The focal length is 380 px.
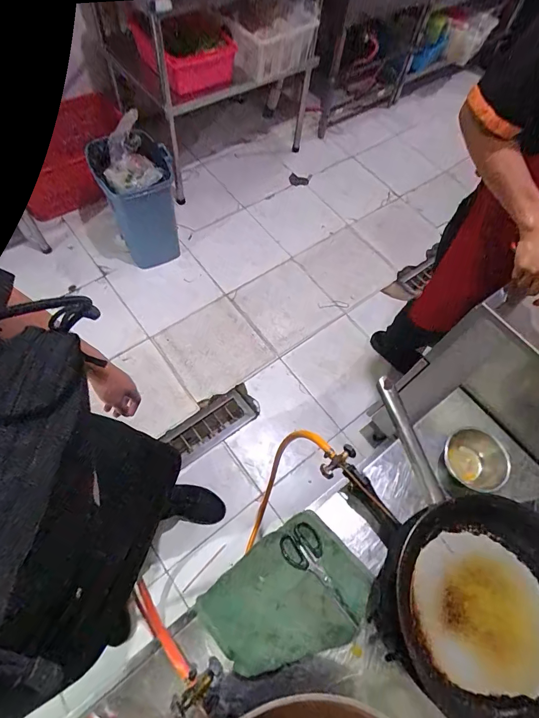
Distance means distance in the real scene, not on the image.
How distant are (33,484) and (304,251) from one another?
188.2cm

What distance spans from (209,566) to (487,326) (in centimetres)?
110.8

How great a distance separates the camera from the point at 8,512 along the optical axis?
22.2 centimetres

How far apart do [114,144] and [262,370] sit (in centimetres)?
108.6

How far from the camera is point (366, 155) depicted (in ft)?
8.291

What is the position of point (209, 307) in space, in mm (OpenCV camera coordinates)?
(-277, -238, 1762)

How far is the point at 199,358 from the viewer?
1662 millimetres

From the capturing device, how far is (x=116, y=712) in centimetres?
61.4

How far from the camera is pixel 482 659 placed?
56.8cm

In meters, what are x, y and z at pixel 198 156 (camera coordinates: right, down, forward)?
(-0.437, -1.241, 2.333)

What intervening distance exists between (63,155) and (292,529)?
2.055 meters

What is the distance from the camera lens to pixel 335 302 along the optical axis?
1.878m

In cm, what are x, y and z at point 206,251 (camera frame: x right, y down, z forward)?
(-31.9, -54.8, 194.7)

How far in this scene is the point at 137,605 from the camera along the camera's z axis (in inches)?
47.91

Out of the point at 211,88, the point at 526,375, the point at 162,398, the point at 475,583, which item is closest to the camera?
the point at 475,583

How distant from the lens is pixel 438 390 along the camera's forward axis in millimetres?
1002

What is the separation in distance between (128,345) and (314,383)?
83.6 cm

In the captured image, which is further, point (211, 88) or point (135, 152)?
point (211, 88)

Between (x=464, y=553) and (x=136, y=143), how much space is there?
185.2 centimetres

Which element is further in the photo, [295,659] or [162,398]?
[162,398]

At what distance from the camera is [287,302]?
72.31 inches

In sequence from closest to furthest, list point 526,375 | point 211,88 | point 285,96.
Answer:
point 526,375 → point 211,88 → point 285,96

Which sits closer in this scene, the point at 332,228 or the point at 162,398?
the point at 162,398
